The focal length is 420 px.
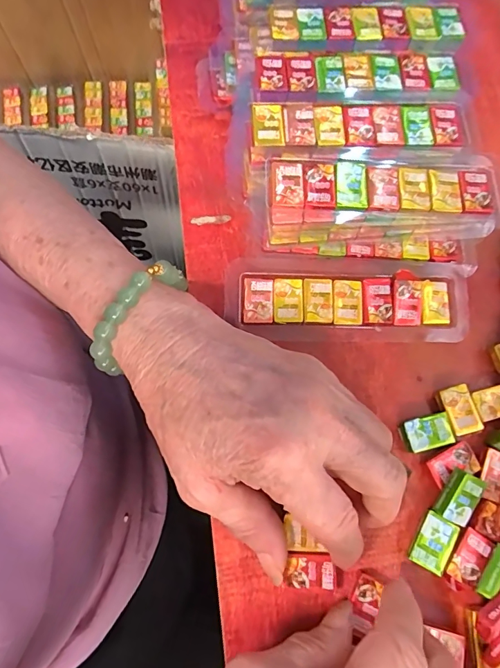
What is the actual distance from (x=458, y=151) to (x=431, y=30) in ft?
0.288

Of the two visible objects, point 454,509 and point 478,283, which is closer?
point 454,509

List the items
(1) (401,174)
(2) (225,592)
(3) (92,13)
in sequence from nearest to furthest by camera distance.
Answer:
(2) (225,592) → (1) (401,174) → (3) (92,13)

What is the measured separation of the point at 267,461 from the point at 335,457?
3.1 centimetres

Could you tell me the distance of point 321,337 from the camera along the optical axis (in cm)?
23.2

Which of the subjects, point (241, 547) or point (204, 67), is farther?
point (204, 67)

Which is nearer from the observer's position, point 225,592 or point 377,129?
point 225,592

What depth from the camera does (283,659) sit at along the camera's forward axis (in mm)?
159

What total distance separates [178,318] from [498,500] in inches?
7.28

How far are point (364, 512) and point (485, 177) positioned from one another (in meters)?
0.186

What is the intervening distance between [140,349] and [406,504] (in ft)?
0.513

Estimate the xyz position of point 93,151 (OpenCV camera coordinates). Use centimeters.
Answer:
(-13.5, -15.7, 35.8)

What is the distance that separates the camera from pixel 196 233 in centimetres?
25.6

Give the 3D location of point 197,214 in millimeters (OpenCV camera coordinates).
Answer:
(-33, -74, 257)

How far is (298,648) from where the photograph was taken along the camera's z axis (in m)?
0.164

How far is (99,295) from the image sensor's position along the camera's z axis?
7.79 inches

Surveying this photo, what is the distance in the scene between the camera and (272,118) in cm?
22.8

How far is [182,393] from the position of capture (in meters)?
0.178

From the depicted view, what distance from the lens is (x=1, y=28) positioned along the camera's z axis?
1.906 ft

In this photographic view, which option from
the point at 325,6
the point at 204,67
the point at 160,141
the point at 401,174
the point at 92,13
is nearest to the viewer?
the point at 401,174

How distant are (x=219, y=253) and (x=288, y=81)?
10.4 centimetres

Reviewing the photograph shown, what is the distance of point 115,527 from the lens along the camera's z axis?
0.987 feet

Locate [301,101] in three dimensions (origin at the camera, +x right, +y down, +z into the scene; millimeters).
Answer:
(29, -130, 232)
